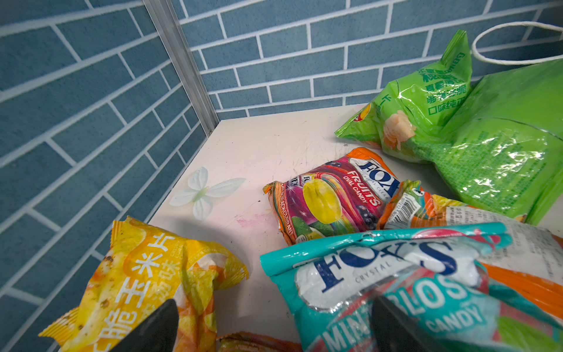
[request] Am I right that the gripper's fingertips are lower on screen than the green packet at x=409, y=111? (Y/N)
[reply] Y
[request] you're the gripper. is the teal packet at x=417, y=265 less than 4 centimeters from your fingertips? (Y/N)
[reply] N
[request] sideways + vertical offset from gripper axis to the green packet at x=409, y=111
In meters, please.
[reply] Right by 0.145 meters, then up by 0.061 meters
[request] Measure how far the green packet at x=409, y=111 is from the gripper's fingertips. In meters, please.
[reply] About 0.225 meters
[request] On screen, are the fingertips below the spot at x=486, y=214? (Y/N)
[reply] Y
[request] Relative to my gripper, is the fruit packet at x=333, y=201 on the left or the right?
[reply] Right
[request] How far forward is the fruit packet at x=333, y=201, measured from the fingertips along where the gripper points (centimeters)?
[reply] About 9.4 centimeters
